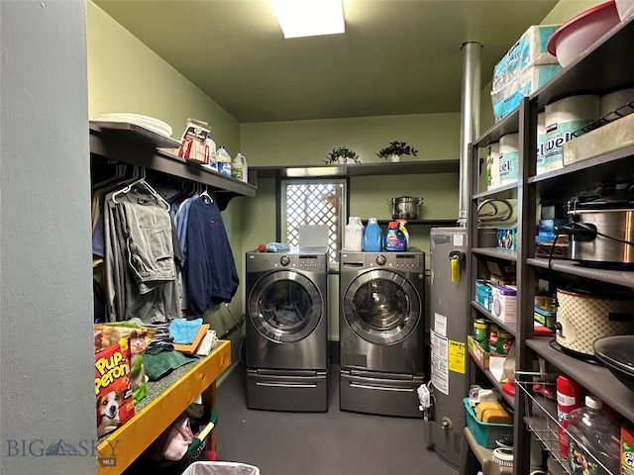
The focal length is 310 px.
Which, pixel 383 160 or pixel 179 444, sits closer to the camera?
pixel 179 444

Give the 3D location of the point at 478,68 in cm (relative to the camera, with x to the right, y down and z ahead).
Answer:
(101, -105, 193)

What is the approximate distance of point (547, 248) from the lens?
46.8 inches

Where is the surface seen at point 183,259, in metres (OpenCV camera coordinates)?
(-0.76, 0.13, 1.77)

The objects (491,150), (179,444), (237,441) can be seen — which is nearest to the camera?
(179,444)

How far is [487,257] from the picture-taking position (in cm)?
171

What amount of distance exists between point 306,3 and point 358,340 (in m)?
2.10

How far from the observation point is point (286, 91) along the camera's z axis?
8.23 ft

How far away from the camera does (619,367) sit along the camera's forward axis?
0.65 metres

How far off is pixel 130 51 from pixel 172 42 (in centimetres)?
25

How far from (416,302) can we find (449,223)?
1.10 metres

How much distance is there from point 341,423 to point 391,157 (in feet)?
7.18

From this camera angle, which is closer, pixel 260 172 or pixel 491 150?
pixel 491 150

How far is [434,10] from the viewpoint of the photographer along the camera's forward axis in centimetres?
159

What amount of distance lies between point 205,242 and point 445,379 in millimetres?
1707

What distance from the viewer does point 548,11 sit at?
1.59 meters

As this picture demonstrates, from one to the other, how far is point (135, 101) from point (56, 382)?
1.69 m

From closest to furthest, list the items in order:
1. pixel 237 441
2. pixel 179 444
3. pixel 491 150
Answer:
pixel 179 444
pixel 491 150
pixel 237 441

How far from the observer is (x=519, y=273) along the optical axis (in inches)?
44.6

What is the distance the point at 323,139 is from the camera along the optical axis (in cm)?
315

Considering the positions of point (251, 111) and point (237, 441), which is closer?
point (237, 441)

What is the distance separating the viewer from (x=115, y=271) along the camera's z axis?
1328 millimetres

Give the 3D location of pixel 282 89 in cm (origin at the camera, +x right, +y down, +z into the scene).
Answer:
(-27, -118, 247)
